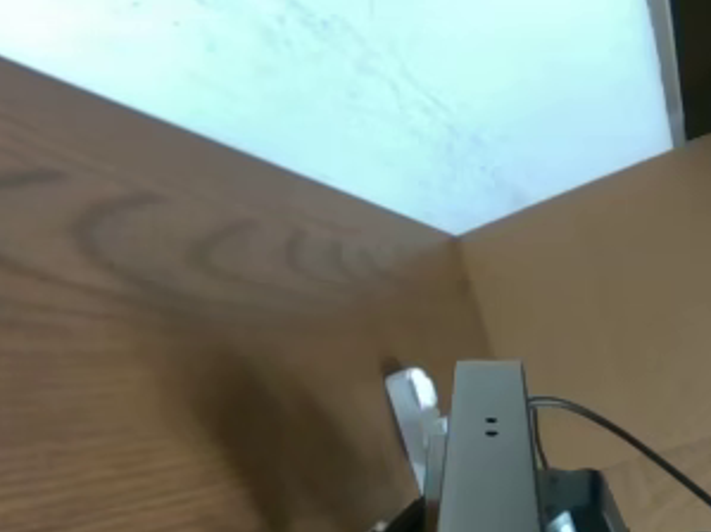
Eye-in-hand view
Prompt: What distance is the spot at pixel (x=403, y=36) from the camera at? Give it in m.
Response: 0.554 meters

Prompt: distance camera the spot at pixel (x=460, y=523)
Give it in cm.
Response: 8.9 centimeters

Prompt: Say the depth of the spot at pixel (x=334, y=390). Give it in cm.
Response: 67.7 centimeters

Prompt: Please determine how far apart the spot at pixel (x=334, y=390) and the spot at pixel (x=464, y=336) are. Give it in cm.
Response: 43.3 centimeters

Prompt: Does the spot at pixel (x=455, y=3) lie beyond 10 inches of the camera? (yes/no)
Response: yes

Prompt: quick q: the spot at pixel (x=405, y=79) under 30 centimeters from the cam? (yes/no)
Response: no

